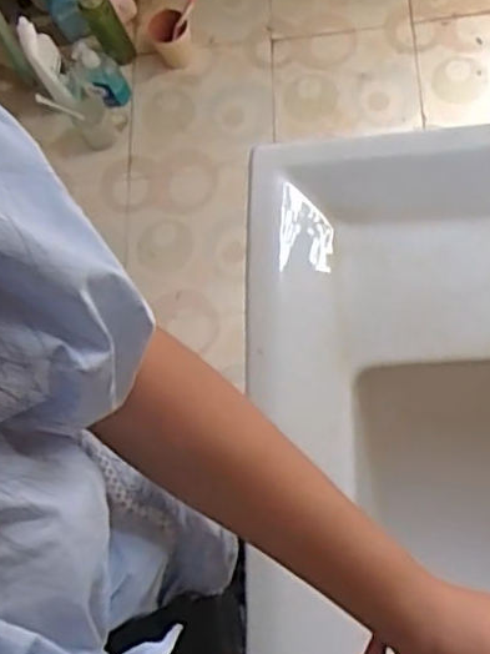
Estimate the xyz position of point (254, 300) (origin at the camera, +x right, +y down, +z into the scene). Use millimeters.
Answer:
(8, -21, 568)

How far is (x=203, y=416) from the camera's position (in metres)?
0.390

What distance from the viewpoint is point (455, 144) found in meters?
0.569

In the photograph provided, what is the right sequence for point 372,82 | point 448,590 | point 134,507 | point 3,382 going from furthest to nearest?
1. point 372,82
2. point 134,507
3. point 448,590
4. point 3,382

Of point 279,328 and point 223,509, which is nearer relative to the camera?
point 223,509

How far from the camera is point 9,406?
0.247 metres

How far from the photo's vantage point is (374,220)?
1.914 ft

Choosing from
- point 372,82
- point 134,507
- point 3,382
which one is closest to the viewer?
point 3,382

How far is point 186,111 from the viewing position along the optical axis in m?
1.523

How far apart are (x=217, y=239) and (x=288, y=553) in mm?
1075

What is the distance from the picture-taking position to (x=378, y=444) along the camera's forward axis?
0.571 m

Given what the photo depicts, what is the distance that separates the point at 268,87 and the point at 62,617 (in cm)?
137.5

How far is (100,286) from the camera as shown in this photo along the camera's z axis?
26.5cm

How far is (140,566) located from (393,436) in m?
0.232

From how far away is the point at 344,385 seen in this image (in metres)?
0.560

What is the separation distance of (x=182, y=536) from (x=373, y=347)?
8.04 inches

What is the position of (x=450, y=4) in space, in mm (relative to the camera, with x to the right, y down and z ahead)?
(419, -656, 1468)

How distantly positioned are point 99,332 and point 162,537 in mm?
198

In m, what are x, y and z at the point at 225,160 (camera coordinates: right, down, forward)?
(-0.038, -0.325, 1.462)

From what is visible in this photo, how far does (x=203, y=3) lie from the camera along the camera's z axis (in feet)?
5.158

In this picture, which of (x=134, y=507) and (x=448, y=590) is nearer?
(x=448, y=590)

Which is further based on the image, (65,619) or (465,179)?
(465,179)

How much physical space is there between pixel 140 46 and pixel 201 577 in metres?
1.413
